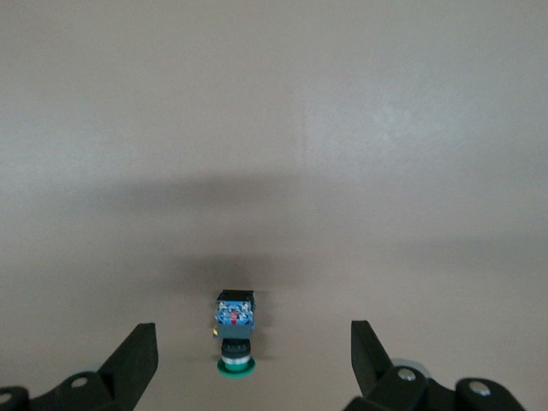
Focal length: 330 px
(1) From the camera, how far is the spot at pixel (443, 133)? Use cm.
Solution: Approx. 29.8 cm
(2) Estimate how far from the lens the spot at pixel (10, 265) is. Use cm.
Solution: Approx. 34.5 cm
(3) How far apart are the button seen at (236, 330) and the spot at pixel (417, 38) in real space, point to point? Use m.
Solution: Approx. 0.309 m
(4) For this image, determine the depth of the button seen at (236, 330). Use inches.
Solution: Approx. 12.2 in
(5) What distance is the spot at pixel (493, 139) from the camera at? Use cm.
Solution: Approx. 29.6 cm
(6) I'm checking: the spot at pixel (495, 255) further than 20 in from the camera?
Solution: No
